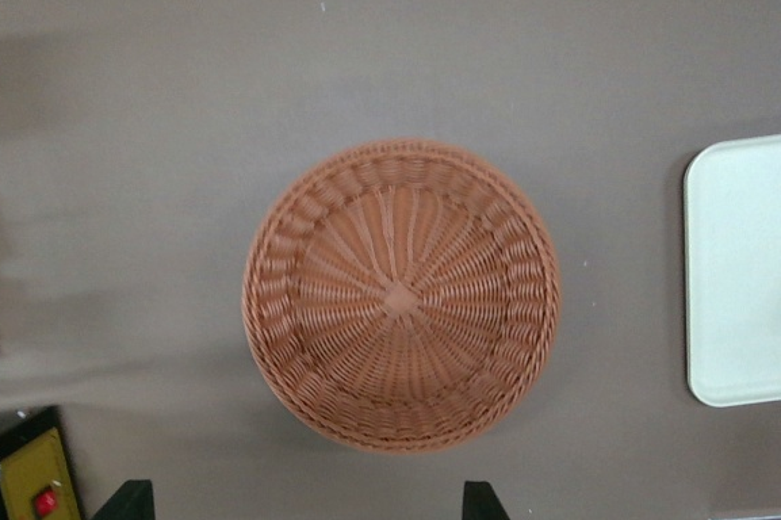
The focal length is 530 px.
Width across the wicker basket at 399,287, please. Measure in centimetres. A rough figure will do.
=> 29 cm or so.
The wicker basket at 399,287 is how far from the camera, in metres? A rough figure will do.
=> Around 0.53 m.
